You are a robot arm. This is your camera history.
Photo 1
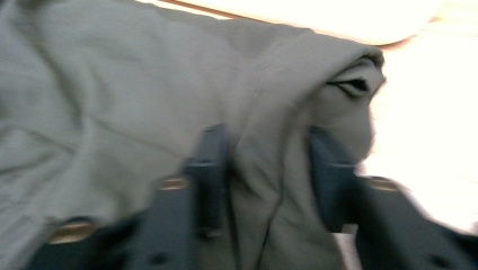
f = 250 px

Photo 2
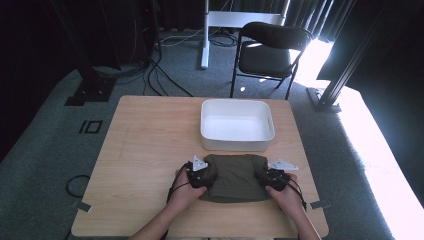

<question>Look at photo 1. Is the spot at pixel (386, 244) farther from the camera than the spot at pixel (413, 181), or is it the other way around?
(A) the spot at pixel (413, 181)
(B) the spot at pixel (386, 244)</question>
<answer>(A) the spot at pixel (413, 181)</answer>
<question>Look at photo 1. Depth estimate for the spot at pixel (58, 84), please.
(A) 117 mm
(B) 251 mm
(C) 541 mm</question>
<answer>(A) 117 mm</answer>
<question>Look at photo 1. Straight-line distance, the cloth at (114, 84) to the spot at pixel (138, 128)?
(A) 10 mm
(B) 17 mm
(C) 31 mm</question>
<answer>(C) 31 mm</answer>
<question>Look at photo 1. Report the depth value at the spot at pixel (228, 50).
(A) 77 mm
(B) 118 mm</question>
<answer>(B) 118 mm</answer>
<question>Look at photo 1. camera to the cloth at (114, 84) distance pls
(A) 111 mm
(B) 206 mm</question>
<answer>(A) 111 mm</answer>
